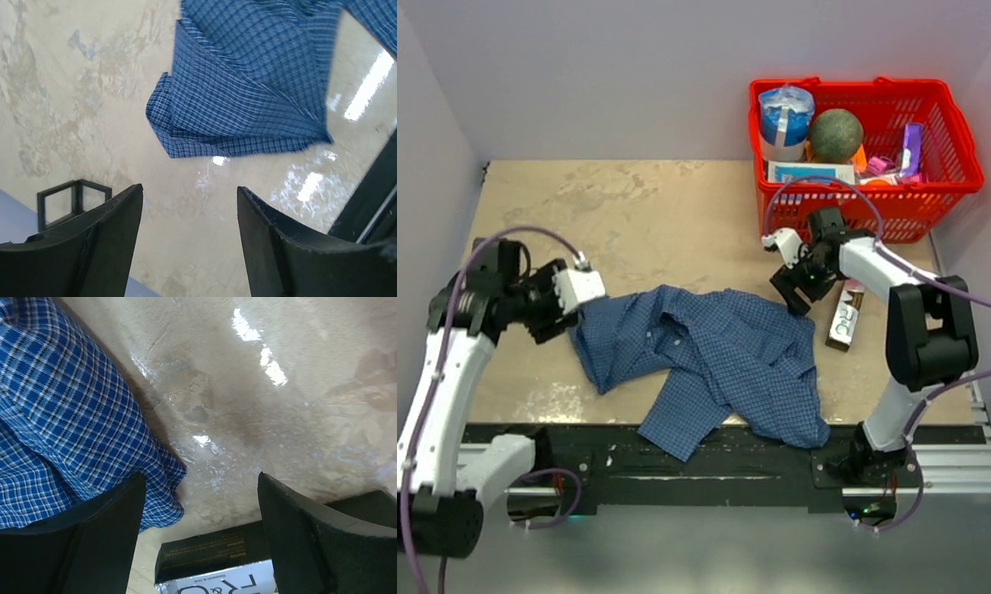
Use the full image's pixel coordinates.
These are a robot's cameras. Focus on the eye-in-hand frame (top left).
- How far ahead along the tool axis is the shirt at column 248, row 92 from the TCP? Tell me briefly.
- 0.124 m ahead.
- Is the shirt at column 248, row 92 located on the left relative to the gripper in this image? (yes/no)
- No.
